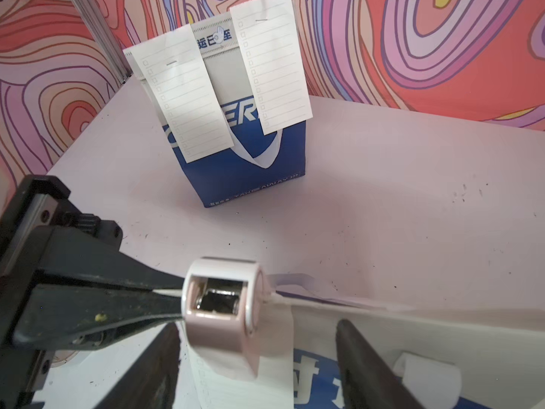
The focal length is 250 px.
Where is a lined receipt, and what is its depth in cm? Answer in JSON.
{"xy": [265, 25], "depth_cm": 30.0}
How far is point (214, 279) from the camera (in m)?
0.10
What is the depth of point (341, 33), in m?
0.49
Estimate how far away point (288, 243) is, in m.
0.42
